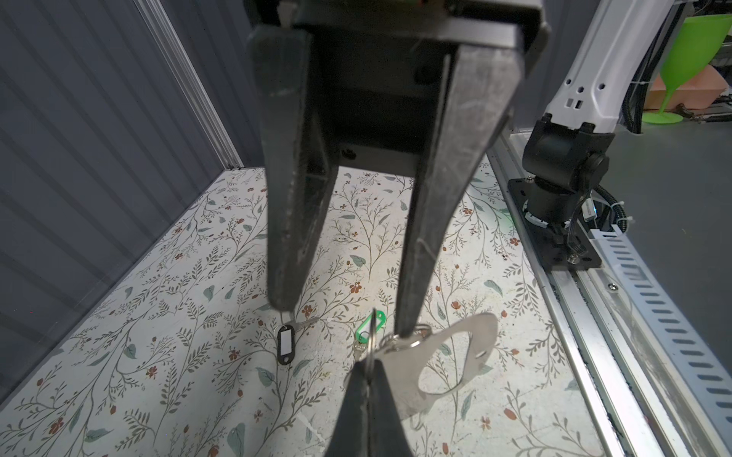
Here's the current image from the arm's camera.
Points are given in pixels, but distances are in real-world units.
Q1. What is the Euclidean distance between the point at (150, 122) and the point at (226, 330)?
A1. around 50.8 centimeters

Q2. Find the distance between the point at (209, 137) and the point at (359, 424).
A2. around 86.4 centimeters

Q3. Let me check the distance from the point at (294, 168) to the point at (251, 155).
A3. around 82.3 centimeters

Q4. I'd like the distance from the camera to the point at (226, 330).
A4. around 37.1 centimeters

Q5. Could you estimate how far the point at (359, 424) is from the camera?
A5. around 6.6 centimeters

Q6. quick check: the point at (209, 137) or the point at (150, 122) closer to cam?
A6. the point at (150, 122)

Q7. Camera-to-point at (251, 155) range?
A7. around 80.2 centimeters

